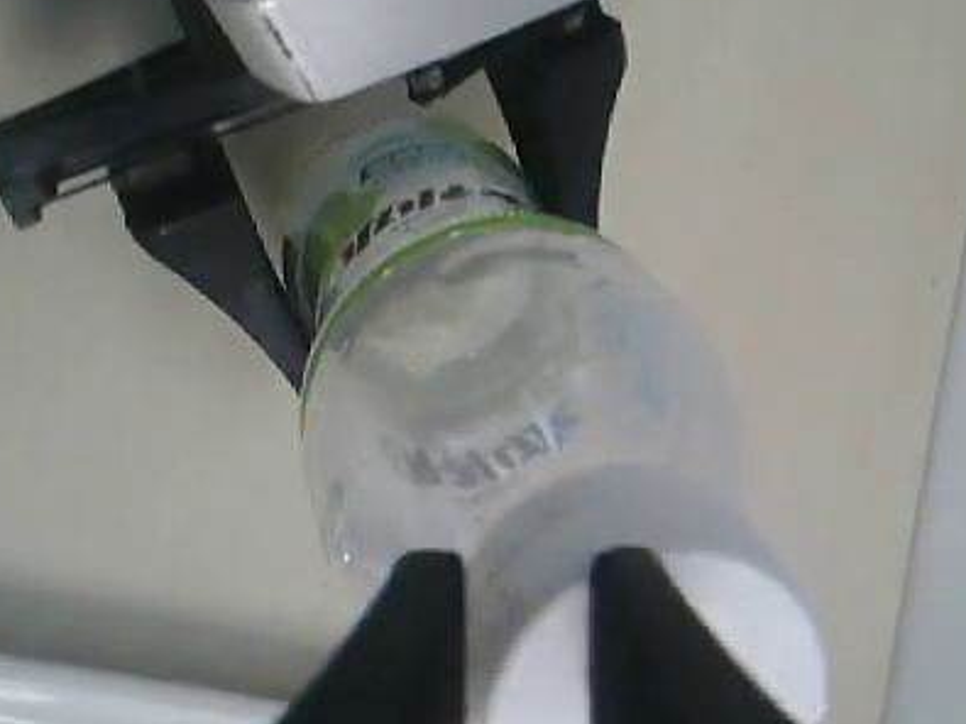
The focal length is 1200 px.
If the end effector should aim straight at the bottle, what in-plane move is needed? In centimeters, please.
Shift it 0.1 cm left and 0.8 cm up.
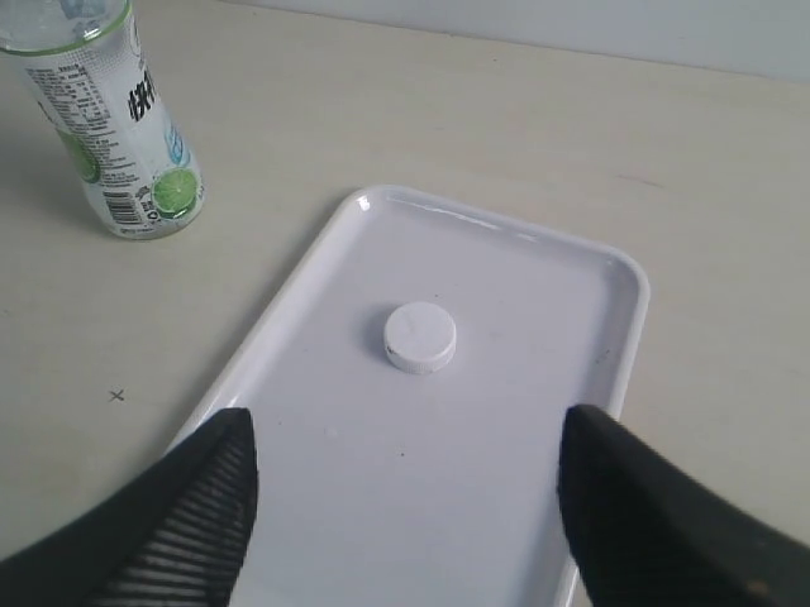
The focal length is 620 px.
If the end effector should aim straight at the bottle, what in-plane move is needed? In centimeters, please.
Shift it 15.7 cm left and 7.1 cm up.
